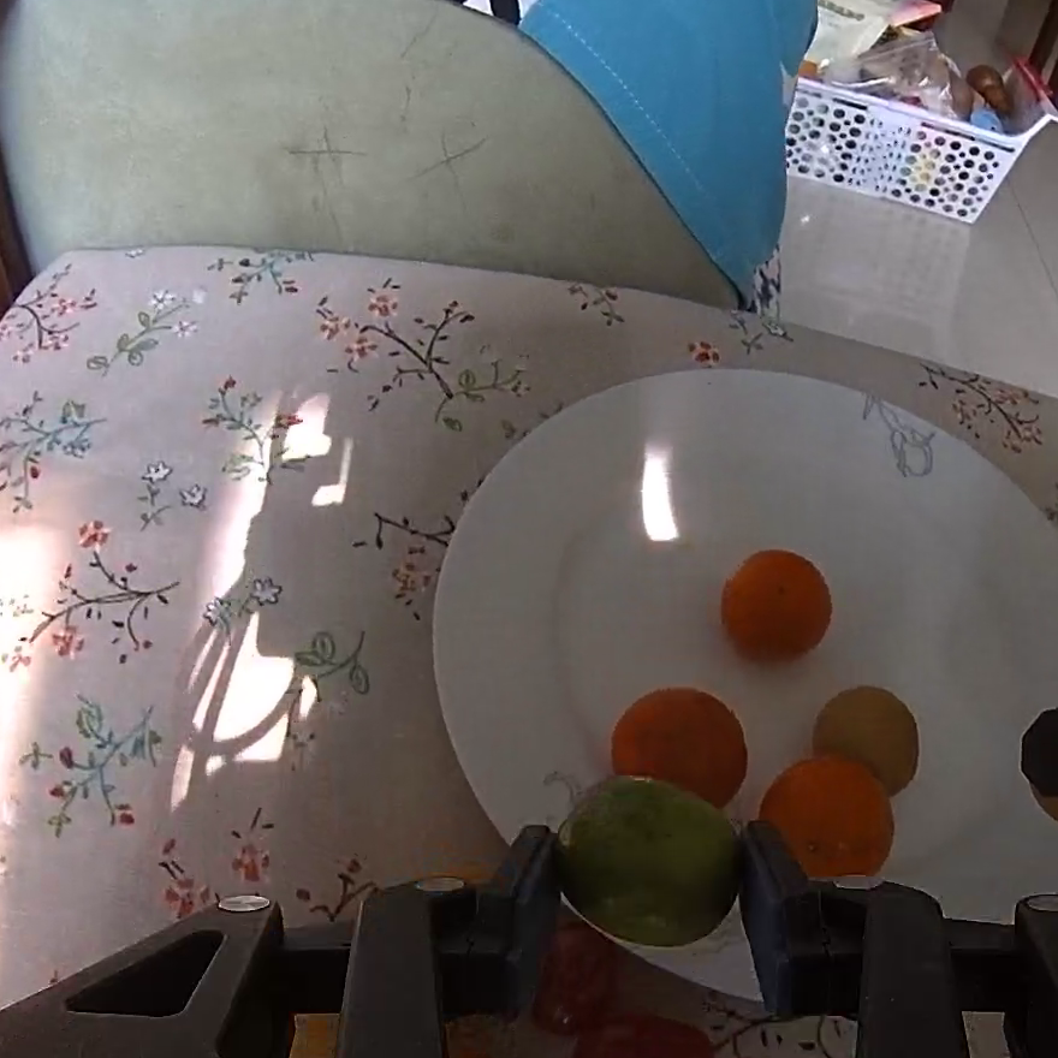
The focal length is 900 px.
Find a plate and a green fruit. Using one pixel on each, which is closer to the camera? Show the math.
Plate: pixel (590, 556), depth ≈ 25.6 cm
Green fruit: pixel (651, 860), depth ≈ 14.0 cm
Compare the depths: 14.0 < 25.6
Closer to the camera: green fruit
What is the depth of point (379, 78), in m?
0.258
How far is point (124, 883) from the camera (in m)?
0.188
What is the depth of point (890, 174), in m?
1.094
